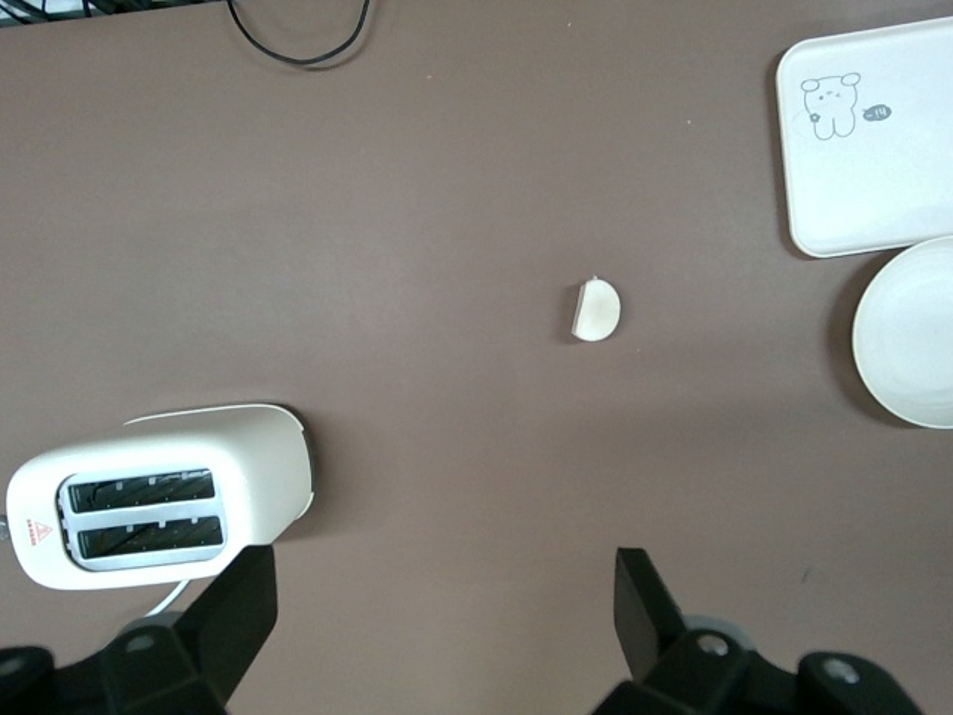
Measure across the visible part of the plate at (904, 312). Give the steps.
Physical size ≈ 17.4 cm
Edge pixels: (903, 252), (903, 417)
Size in the image = 417 - 252 = 165 px
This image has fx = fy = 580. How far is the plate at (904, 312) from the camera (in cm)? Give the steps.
Depth = focal length × physical size / size in the image = 580 × 17.4 / 165 = 61.2 cm
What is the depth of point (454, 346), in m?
0.63
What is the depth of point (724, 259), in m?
0.61
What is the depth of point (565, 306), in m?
0.62
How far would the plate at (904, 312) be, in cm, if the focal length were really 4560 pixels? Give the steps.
Depth = focal length × physical size / size in the image = 4560 × 17.4 / 165 = 480.9 cm
